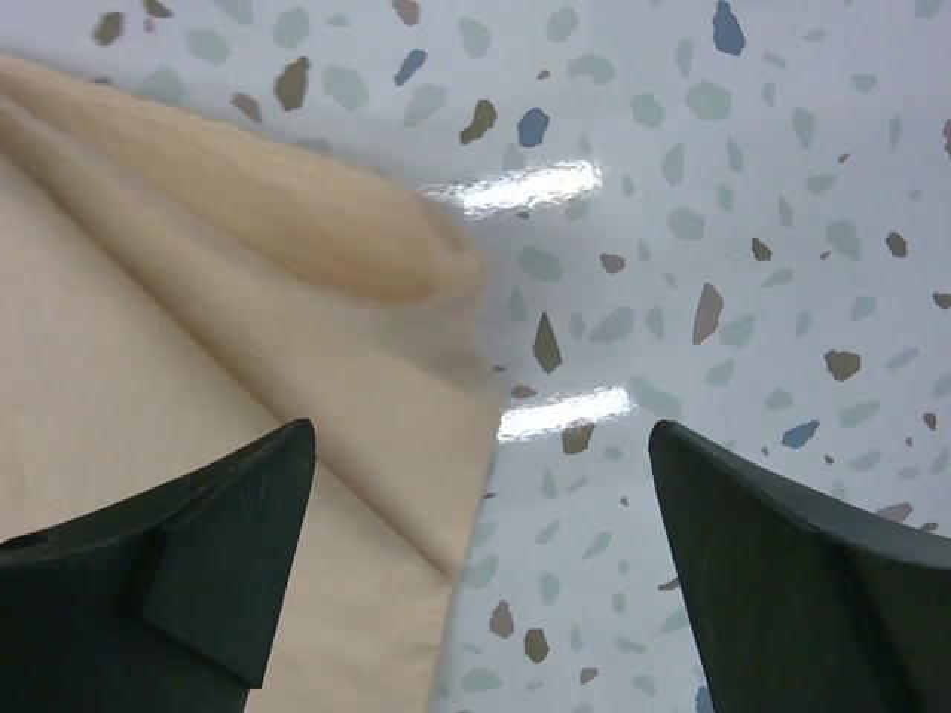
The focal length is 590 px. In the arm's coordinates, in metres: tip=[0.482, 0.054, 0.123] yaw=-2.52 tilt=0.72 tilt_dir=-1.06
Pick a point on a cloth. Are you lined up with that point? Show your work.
Cloth: at (213, 282)
Spot straight below the gripper: (460, 366)
Gap right in the picture ~ -0.102 m
Gap up in the picture ~ 0.036 m
Picture right, in the arm's axes = (cos(yaw), sin(yaw)) = (cos(-2.52), sin(-2.52)) = (-0.813, -0.582)
Picture up, in the arm's axes = (-sin(yaw), cos(yaw)) = (0.582, -0.813)
Move = gap right * picture right + gap up * picture up = -0.102 * (-0.813, -0.582) + 0.036 * (0.582, -0.813) = (0.104, 0.030) m
New position = tip + move = (0.482, 0.054) + (0.104, 0.030) = (0.586, 0.084) m
Distance to move = sqrt(0.104**2 + 0.030**2) = 0.108 m
Lined up (within 0.02 m)? 0.108 >= 0.02, so no
